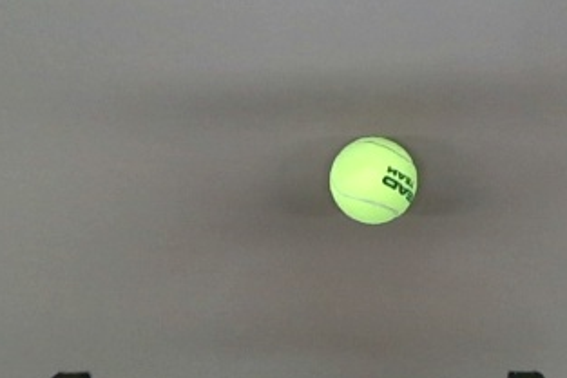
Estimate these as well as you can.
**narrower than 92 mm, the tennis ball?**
Yes.

